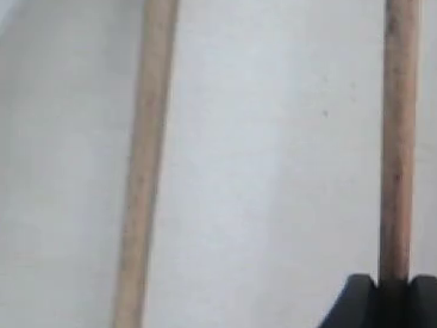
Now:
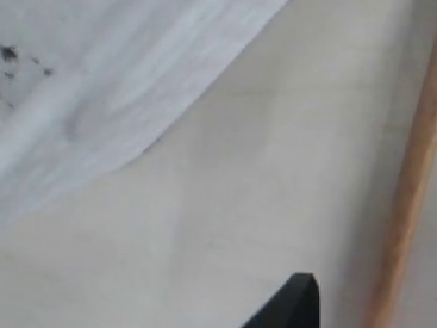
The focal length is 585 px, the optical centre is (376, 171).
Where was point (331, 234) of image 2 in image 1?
[71, 210]
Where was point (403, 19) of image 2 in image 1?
[115, 20]
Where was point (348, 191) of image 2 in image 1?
[82, 172]
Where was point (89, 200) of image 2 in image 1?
out of view
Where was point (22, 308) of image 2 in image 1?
out of view
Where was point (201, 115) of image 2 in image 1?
out of view
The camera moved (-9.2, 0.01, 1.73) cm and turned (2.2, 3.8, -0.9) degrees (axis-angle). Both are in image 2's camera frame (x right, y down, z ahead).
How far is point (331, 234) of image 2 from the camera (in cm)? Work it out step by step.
Same point in image 1: (71, 210)
Lens distortion: small
Without the rotation = (71, 210) rotated by (-2.2, -3.8, 0.9) degrees = (18, 229)
Parallax in x = 18 - 331 = -313 px
Pixels from centre = 18 - 376 = -358 px
Depth = (focal length * move right - pixels from centre * move ahead) / parallax = (585 * (-9.2) - (-358) * 1.73) / (-313) = (-5382 - (-619.34)) / (-313) = -4762.66 / (-313) = 15.2 cm
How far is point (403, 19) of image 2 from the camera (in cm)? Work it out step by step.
Same point in image 1: (115, 20)
Lens distortion: small
Without the rotation = (115, 20) rotated by (-2.2, -3.8, 0.9) degrees = (72, 35)
Parallax in x = 72 - 403 = -331 px
Pixels from centre = 72 - 376 = -304 px
Depth = (focal length * move right - pixels from centre * move ahead) / parallax = (585 * (-9.2) - (-304) * 1.73) / (-331) = (-5382 - (-525.92)) / (-331) = -4856.08 / (-331) = 14.7 cm
